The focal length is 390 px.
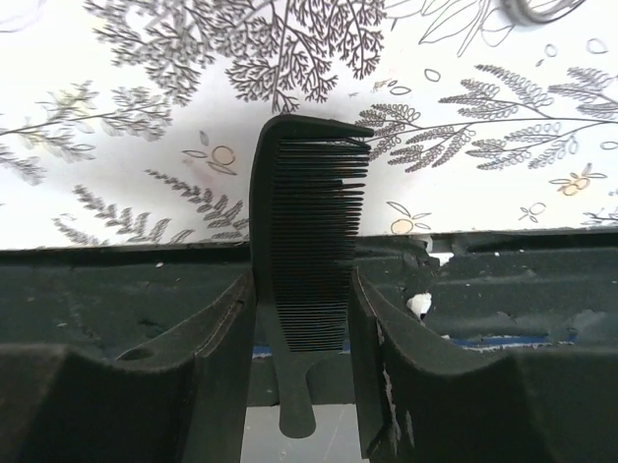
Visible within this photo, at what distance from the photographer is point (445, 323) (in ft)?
0.637

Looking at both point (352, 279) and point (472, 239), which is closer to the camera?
point (352, 279)

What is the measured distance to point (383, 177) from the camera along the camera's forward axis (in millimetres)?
139

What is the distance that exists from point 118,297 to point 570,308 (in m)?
0.217

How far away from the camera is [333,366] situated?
0.209m

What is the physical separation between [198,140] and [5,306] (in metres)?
0.137

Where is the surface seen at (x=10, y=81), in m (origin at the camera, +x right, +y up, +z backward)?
(-0.091, 0.046, -0.116)

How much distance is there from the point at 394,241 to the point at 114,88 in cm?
11.5

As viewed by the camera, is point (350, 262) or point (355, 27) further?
point (350, 262)

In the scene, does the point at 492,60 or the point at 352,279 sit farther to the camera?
the point at 352,279

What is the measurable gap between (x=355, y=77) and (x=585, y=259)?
0.132 meters

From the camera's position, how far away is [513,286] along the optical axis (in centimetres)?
17.9

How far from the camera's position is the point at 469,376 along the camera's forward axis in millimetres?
42

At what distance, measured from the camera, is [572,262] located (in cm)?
16.9

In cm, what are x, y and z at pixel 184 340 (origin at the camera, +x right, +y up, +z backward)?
(-2.7, -2.4, -8.3)

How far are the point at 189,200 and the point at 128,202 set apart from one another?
0.076 feet

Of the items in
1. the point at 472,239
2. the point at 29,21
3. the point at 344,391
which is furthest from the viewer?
the point at 344,391

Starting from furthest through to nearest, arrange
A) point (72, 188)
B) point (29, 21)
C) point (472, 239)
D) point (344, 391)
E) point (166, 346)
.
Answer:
point (344, 391), point (472, 239), point (72, 188), point (29, 21), point (166, 346)

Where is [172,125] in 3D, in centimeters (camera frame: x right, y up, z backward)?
(-4.4, 3.5, -12.6)

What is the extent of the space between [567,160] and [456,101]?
4.9cm

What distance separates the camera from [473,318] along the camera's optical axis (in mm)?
192

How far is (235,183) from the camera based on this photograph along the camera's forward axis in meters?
0.140

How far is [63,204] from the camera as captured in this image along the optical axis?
0.144 m
